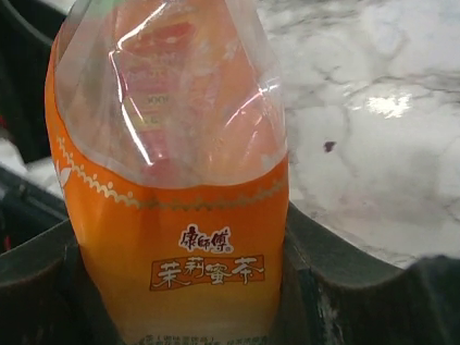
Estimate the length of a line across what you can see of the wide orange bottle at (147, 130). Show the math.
Actual size ~ 5.2 cm
Endpoints: (51, 140), (282, 117)
Size in the image = sqrt((282 - 51)**2 + (140 - 117)**2) = 232 px
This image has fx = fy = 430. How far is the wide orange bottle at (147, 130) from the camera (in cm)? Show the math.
Depth = focal length * actual size / size in the image = 430 * 5.2 / 232 = 9.6 cm
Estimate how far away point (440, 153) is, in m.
0.285
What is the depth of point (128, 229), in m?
0.085
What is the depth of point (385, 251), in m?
0.299
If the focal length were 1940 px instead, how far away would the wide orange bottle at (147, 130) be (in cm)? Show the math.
Depth = focal length * actual size / size in the image = 1940 * 5.2 / 232 = 43.5 cm
